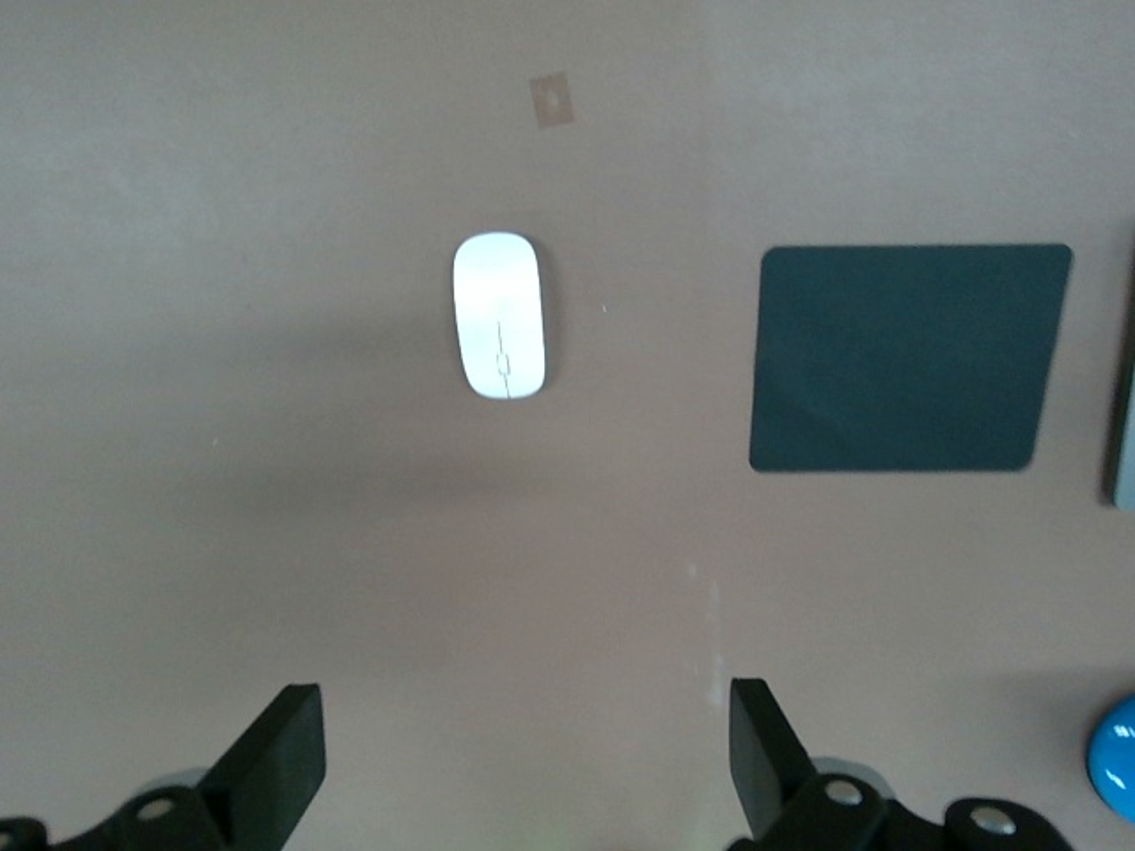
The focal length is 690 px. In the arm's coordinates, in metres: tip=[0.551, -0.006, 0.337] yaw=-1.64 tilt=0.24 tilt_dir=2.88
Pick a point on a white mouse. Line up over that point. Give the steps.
White mouse: pixel (493, 265)
Spot straight below the gripper: (579, 364)
Offset right in the picture: about -0.056 m
Offset up in the picture: about 0.071 m
Picture right, in the arm's axes = (cos(yaw), sin(yaw)) = (cos(-1.64), sin(-1.64)) = (-0.069, -0.998)
Picture up, in the arm's axes = (-sin(yaw), cos(yaw)) = (0.998, -0.069)
Move = offset right * picture right + offset up * picture up = -0.056 * (-0.069, -0.998) + 0.071 * (0.998, -0.069) = (0.075, 0.051) m
Goal = tip + move = (0.551, -0.006) + (0.075, 0.051) = (0.626, 0.045) m
Distance to move = sqrt(0.075^2 + 0.051^2) = 0.091 m
Already lined up (within 0.02 m)? 0.091 >= 0.02, so no
